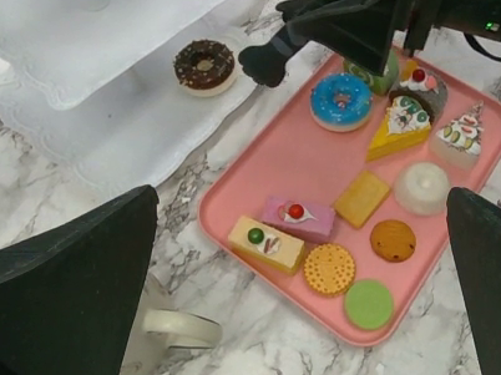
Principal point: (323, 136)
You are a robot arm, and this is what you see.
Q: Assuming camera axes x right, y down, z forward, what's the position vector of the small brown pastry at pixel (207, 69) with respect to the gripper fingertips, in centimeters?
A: (-12.2, -9.4, 39.6)
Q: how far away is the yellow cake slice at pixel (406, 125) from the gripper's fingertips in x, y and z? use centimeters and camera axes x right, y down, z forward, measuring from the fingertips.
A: (9.2, -3.1, 34.9)
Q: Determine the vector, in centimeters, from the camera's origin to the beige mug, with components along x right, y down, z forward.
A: (-11.5, 13.8, 34.7)
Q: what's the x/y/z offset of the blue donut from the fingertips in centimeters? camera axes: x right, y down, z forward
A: (2.4, -6.2, 37.6)
